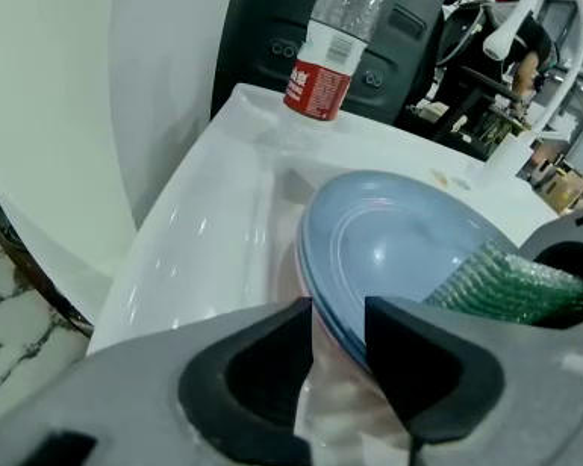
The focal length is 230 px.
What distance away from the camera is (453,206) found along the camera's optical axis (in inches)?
9.30

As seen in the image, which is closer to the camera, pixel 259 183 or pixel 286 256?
pixel 286 256

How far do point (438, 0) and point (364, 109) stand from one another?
14.21 inches

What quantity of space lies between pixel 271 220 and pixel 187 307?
83mm

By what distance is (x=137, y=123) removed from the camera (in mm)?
147

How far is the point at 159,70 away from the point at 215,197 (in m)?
0.119

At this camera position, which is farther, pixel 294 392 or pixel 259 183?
pixel 259 183

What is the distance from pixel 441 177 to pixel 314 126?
0.749ft

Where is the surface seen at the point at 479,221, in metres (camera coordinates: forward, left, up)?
(0.219, -0.223, 0.005)

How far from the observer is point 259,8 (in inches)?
12.71

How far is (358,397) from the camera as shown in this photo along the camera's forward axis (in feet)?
0.361

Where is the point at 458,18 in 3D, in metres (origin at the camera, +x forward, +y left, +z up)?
(0.690, -0.878, 1.163)

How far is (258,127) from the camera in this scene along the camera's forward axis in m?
0.233

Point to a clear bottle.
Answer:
[339,32]

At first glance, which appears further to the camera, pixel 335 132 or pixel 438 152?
pixel 438 152

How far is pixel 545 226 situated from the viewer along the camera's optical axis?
10.2 cm

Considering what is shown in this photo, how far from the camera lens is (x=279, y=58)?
1.314 feet

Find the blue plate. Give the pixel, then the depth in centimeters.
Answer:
(408, 250), 20.4 centimeters

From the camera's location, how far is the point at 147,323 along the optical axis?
9.3 centimetres
